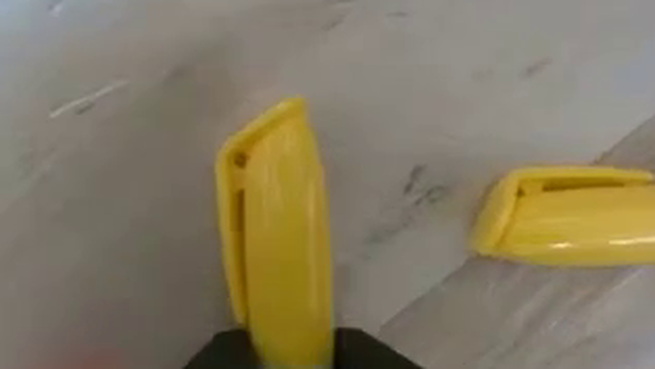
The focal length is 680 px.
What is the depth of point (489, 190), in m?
0.107
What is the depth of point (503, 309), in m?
0.112
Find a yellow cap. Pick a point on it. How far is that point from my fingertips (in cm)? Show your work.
Where the fingertips would meet: at (296, 364), depth: about 11.0 cm
Yellow cap: at (566, 215), depth: about 10.1 cm
Ahead = object depth - fingertip depth = 10.1 - 11.0 = -0.9 cm
Right of the fingertips: about 4.0 cm
Down from the fingertips: about -2.4 cm
Distance = sqrt(ahead^2 + right^2 + down^2) = sqrt((-0.9)^2 + 4.0^2 + (-2.4)^2) = 4.8 cm
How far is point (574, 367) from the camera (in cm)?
11.7
